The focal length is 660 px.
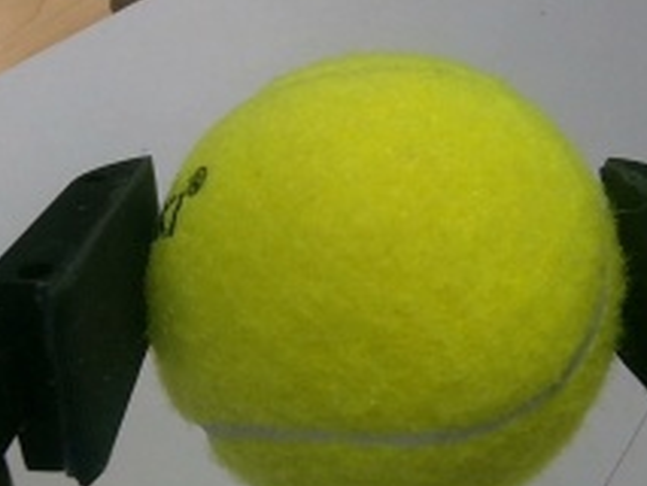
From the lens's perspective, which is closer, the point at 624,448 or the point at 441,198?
the point at 441,198

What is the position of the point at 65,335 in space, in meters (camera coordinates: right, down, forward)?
(-0.030, 0.011, 0.076)

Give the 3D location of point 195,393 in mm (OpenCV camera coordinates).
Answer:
(-18, 21, 93)

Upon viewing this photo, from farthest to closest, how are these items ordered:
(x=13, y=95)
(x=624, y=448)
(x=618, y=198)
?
(x=13, y=95) > (x=624, y=448) > (x=618, y=198)

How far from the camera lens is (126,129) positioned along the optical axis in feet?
0.940

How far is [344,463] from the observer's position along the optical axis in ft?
0.279

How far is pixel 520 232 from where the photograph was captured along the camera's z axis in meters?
0.083

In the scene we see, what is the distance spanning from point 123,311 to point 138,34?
0.262 metres

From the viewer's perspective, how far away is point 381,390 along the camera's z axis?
3.19 inches

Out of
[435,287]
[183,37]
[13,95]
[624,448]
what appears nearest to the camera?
[435,287]

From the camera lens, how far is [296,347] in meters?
0.083

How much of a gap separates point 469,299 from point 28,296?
51mm

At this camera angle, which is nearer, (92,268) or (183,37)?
(92,268)

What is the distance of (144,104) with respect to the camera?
11.66 inches

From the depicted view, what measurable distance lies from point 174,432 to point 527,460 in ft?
0.492

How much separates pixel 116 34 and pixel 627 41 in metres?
0.271

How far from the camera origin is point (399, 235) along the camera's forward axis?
0.265ft

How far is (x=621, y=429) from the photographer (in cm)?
23.2

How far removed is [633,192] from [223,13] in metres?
0.279

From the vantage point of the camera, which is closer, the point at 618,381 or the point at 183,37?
the point at 618,381

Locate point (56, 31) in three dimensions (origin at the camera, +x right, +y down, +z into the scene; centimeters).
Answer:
(-14.1, -11.2, 35.1)

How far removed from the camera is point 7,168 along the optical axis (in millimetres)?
269

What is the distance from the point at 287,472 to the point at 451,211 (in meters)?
0.041
